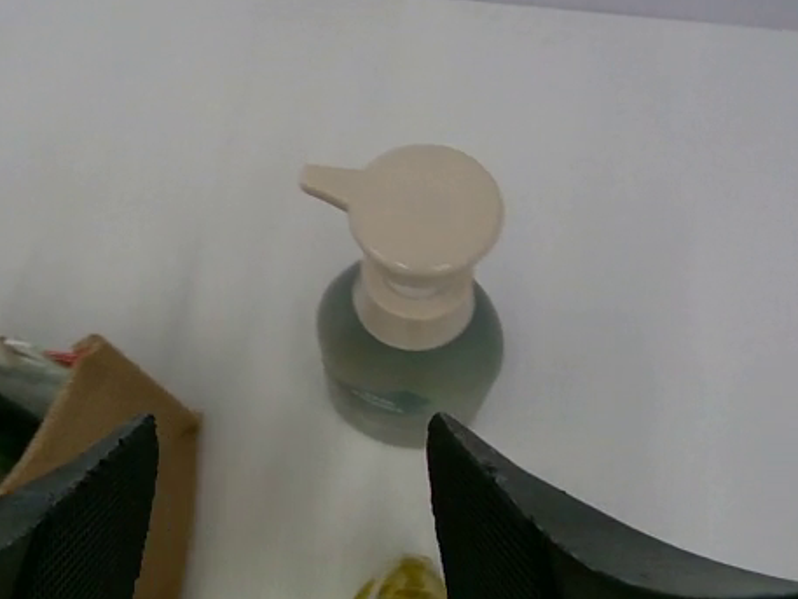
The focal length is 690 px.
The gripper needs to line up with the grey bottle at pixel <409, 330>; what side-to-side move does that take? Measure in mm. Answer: 42 right
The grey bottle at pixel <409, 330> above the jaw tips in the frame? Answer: yes
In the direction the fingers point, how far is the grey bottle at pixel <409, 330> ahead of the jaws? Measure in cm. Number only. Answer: 8.3
